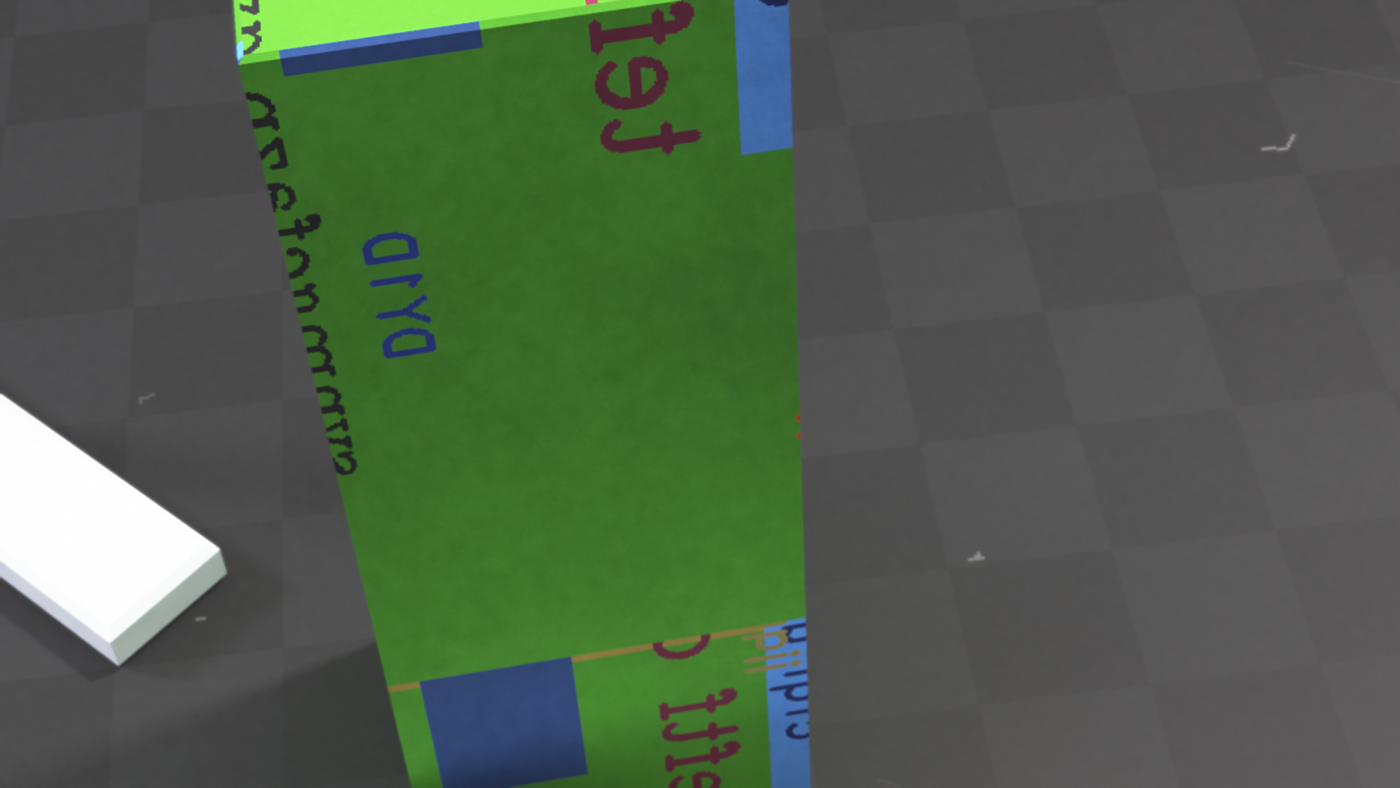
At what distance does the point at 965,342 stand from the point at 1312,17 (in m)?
0.142

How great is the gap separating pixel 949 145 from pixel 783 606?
0.210 m

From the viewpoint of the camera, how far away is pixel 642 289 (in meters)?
0.366

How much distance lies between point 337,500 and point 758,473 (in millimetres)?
168

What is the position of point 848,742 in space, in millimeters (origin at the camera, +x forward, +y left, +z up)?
(496, -29, -68)

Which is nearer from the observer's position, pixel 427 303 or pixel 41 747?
pixel 427 303

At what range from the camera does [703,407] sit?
38.7 centimetres

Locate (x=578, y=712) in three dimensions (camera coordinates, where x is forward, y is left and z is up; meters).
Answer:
(0.440, 0.021, -0.055)

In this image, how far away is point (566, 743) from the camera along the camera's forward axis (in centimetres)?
44.6

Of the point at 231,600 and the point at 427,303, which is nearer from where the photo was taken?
the point at 427,303

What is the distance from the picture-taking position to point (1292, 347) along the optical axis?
1.836 feet

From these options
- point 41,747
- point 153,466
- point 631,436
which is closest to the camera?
point 631,436

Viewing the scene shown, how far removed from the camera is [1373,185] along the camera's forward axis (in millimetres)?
592

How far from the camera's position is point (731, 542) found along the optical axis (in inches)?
16.22

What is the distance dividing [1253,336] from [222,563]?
0.753 feet

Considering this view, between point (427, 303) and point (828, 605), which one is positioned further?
point (828, 605)

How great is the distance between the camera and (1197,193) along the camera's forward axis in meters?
0.593

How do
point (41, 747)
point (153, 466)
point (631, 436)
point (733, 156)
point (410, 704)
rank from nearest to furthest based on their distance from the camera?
point (733, 156)
point (631, 436)
point (410, 704)
point (41, 747)
point (153, 466)

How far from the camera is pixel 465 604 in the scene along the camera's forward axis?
0.412 metres

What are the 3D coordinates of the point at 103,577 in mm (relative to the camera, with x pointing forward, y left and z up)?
(517, 121, -37)

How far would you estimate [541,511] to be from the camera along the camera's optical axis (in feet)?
1.307

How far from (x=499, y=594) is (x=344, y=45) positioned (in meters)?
0.117

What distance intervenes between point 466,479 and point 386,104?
0.077m
